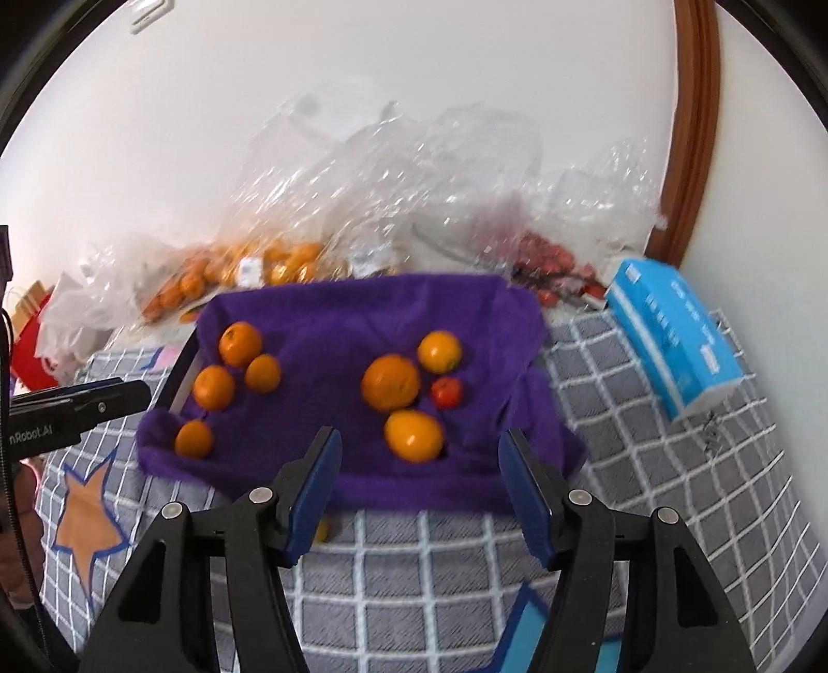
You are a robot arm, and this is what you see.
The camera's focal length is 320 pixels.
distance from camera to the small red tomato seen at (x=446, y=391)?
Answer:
Around 23.1 cm
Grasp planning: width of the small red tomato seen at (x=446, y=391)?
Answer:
Around 2.4 cm
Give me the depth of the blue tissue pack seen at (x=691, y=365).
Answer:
Around 18.4 cm
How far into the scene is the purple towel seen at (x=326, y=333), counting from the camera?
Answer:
Around 30.2 cm
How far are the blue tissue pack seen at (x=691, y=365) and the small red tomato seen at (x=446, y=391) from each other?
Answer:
Around 20.1 cm
